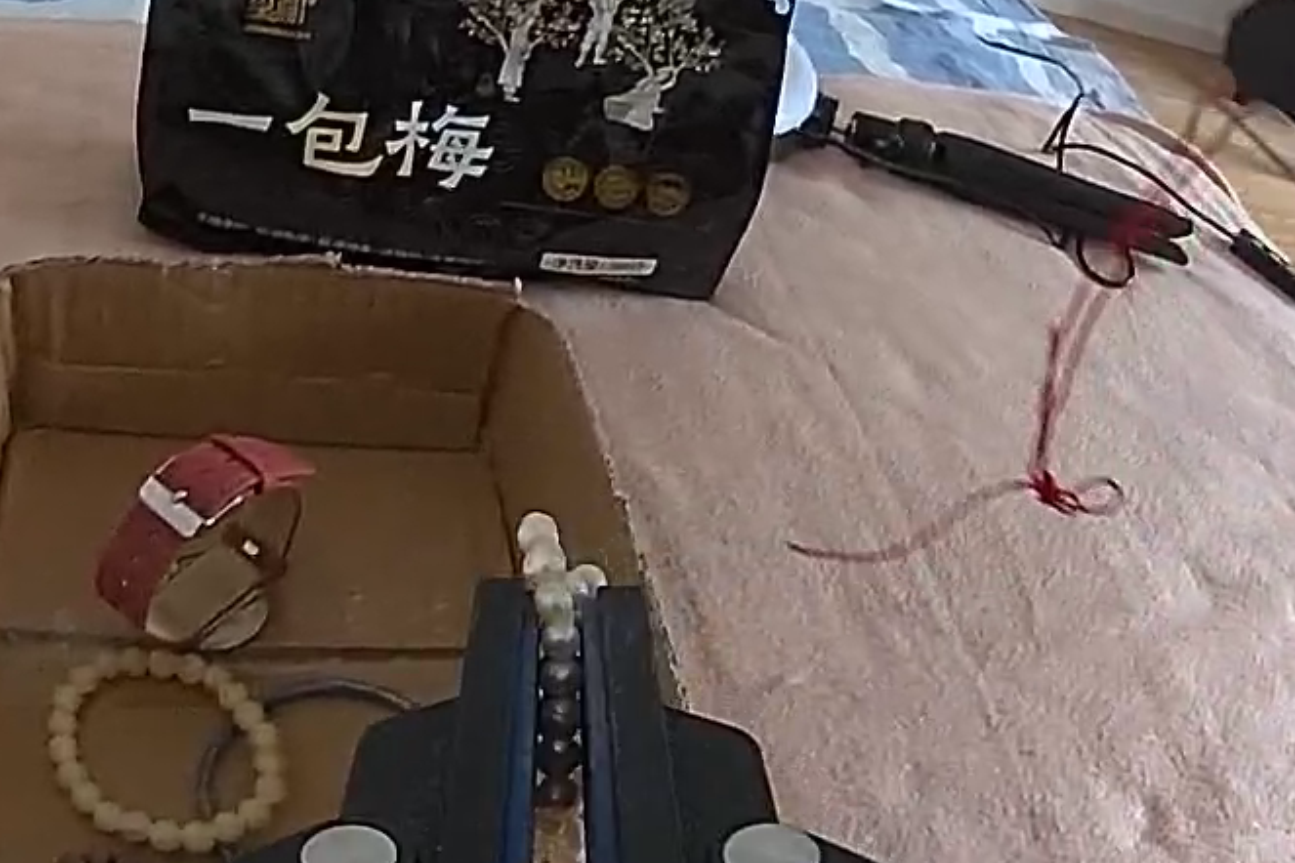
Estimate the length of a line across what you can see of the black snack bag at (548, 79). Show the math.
Real size ≈ 23.3 cm
Opposite edges: (147, 34), (772, 105)
Size in the image = √((772 − 147)² + (105 − 34)²) = 629 px
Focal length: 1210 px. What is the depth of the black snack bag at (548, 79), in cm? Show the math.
Depth = focal length × real size / size in the image = 1210 × 23.3 / 629 = 44.8 cm
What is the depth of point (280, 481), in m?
0.291
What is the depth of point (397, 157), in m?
0.435
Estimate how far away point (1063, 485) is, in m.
0.450
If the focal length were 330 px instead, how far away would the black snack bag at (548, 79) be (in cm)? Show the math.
Depth = focal length × real size / size in the image = 330 × 23.3 / 629 = 12.2 cm
